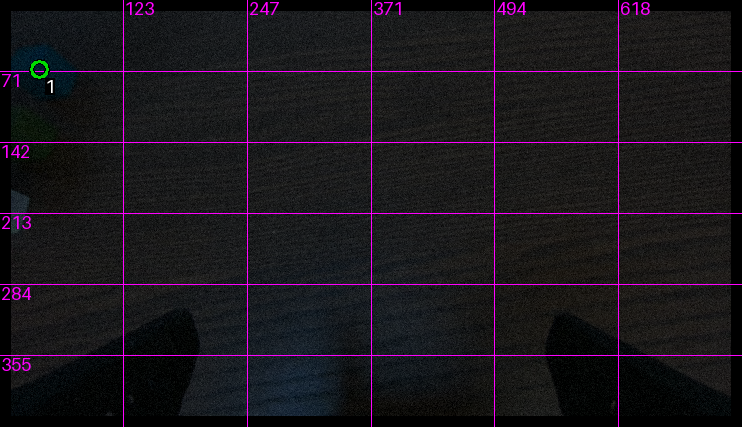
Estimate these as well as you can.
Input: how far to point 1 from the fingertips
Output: roughly 33.0 cm
